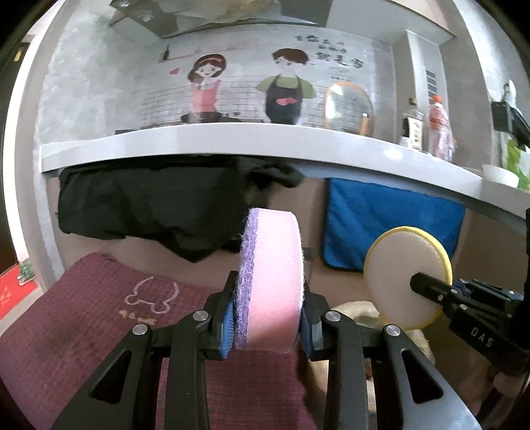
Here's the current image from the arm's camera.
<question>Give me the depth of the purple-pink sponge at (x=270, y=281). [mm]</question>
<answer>89</answer>
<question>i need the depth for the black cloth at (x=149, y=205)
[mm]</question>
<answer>326</answer>
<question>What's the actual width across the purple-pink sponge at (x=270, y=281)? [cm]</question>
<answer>3.0</answer>
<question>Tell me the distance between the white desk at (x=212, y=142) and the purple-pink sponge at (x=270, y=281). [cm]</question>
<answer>27.9</answer>
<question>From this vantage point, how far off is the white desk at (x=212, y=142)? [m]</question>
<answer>0.302</answer>
